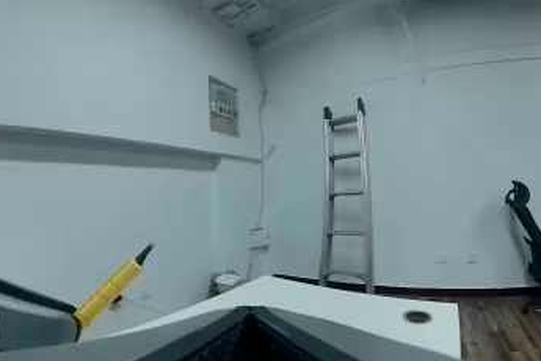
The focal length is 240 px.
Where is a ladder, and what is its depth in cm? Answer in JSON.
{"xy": [358, 118], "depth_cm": 207.0}
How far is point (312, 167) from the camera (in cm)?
244.1
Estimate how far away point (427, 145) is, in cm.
184.8
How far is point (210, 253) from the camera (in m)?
2.155
